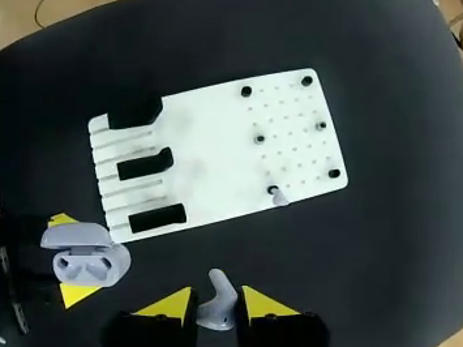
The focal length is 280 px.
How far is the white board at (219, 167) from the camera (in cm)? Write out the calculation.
Real span ~ 15.8 cm
Endpoints: (204, 88), (230, 219)
Apparent span = sqrt((230 - 204)**2 + (219 - 88)**2) = 134 px
Distance = focal length * real span / apparent span = 280 * 15.8 / 134 = 33.0 cm
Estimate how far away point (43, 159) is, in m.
0.311
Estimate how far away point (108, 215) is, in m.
0.308
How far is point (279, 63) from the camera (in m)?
0.325
